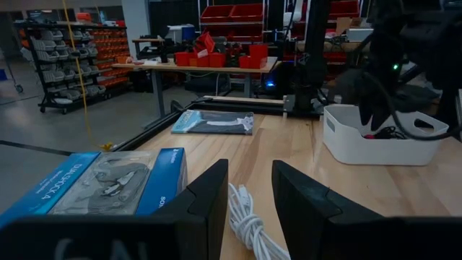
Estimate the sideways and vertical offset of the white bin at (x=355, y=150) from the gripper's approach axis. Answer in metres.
right: 0.226 metres, then down: 0.131 metres
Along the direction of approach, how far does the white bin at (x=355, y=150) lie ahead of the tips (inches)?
12.4 inches
